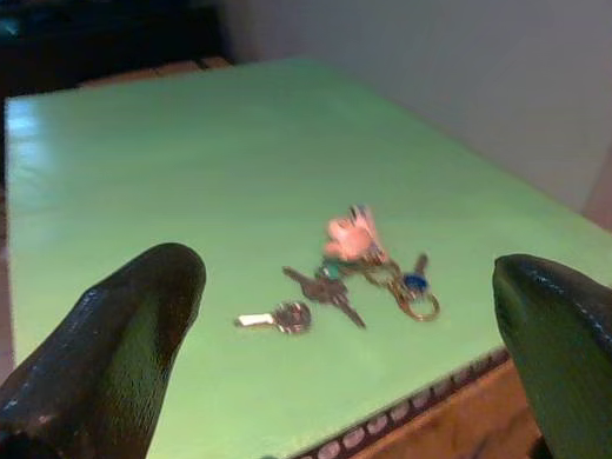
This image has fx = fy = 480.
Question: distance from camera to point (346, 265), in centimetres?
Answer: 36.6 cm from the camera.

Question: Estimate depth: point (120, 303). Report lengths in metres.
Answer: It's about 0.073 m away.

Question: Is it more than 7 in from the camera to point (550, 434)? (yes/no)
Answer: No

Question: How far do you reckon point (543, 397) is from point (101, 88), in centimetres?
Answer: Roughly 78.6 cm in a straight line.

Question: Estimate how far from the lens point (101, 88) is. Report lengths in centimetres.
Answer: About 73.6 cm.

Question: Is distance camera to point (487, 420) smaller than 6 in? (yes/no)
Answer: No

